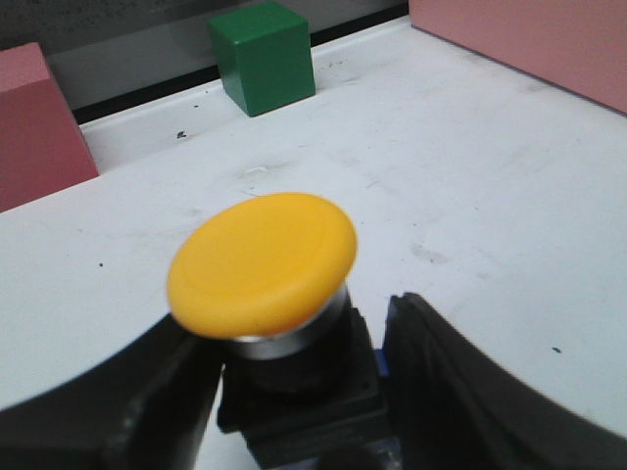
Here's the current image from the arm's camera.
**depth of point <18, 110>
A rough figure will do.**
23 cm

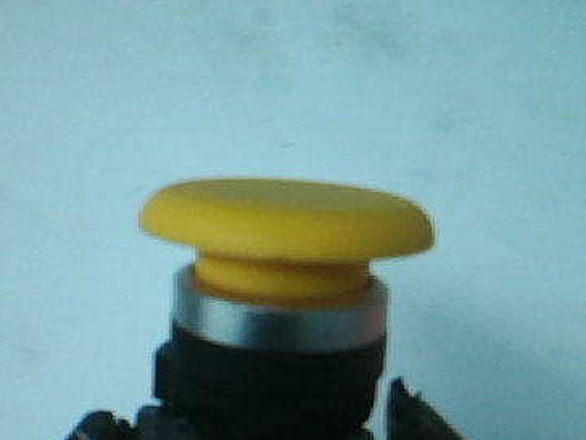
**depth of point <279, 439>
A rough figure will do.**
10 cm

